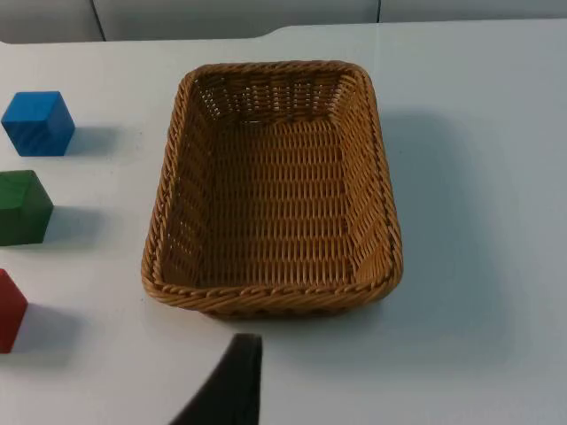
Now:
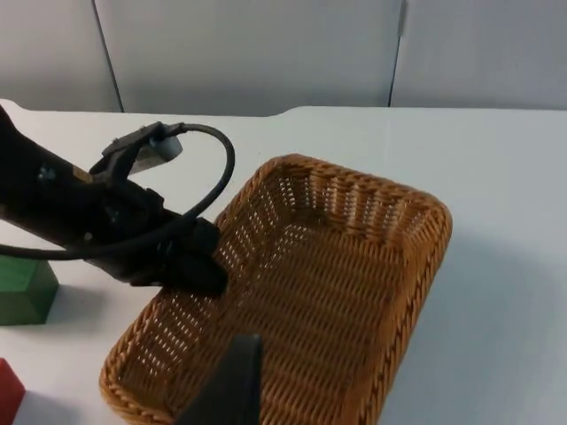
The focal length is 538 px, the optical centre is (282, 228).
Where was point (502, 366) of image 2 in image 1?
[497, 258]
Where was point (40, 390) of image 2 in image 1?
[42, 303]
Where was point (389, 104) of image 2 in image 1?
[378, 20]
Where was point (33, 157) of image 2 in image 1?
moved
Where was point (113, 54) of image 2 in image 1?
out of view
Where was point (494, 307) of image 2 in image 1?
[488, 206]
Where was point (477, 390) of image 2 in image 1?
[472, 281]
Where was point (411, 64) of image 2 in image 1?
out of view
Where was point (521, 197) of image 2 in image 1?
[513, 102]
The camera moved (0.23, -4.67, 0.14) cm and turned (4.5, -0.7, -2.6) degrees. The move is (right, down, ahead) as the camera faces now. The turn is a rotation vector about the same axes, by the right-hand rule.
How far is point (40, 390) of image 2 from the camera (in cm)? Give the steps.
Match in image 1: (42, 303)
Lens distortion: small
With the camera's turn undone = (42, 303) rotated by (-4.5, 0.7, 2.6) degrees = (43, 335)
Parallax in y = 335 - 390 = -55 px
Pixels from centre = 335 - 228 = 107 px
Depth = (focal length · move down - pixels from centre · move ahead) / parallax = (538 · (-4.67) - 107 · 0.14) / (-55) = (-2512.46 - 14.98) / (-55) = -2527.44 / (-55) = 46.0 cm
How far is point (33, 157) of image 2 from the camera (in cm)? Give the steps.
Match in image 1: it moved, so can't triangulate
Depth by eye ≈ 34.6 cm
